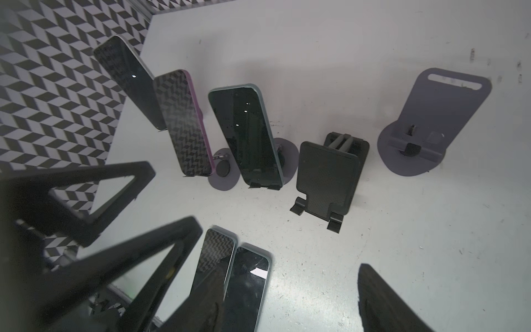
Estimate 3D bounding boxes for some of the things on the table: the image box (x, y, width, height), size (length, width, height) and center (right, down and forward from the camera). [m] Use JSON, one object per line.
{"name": "gray phone stand", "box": [377, 68, 115, 108], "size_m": [0.076, 0.073, 0.114], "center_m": [0.181, -0.039, 0.207]}
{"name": "black phone stand", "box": [290, 132, 79, 101], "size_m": [0.131, 0.068, 0.111], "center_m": [0.090, 0.009, 0.241]}

